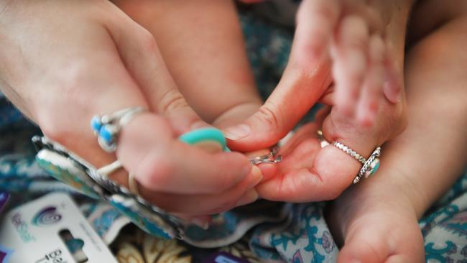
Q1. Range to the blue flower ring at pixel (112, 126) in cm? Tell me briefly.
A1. Roughly 22.2 centimetres from the viewpoint.

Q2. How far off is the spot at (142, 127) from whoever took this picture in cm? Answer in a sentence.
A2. I'd estimate 21.7 centimetres.

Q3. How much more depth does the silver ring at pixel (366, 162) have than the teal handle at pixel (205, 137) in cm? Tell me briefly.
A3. Looks like 3.5 centimetres.

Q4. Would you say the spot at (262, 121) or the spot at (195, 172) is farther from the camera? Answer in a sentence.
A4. I think the spot at (262, 121).

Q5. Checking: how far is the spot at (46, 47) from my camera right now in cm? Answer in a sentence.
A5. Its depth is about 24.4 centimetres.

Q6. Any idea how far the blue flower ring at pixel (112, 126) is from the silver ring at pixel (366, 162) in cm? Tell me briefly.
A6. Roughly 9.5 centimetres.

